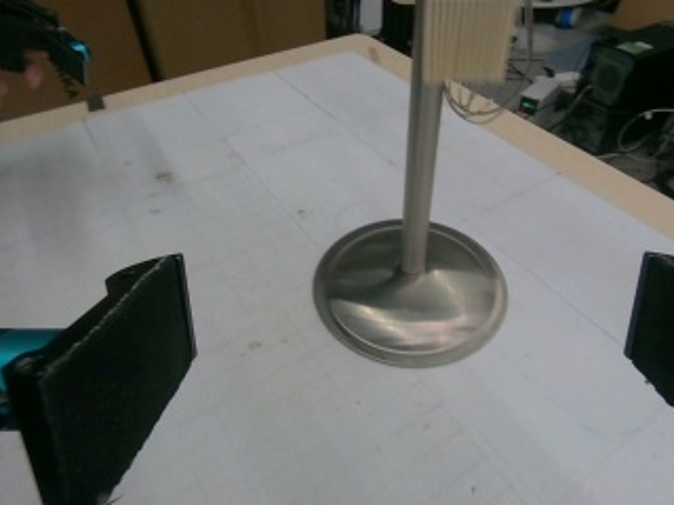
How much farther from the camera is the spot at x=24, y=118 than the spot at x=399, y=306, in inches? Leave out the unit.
10.7

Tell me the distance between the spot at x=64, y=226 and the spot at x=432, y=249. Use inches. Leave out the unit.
12.9

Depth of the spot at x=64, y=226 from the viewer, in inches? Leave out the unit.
16.6

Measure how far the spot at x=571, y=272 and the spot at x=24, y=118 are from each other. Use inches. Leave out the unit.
26.1

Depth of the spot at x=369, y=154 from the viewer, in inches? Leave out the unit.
19.1

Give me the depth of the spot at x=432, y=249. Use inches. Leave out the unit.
14.5

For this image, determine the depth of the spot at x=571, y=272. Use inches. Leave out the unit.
13.9

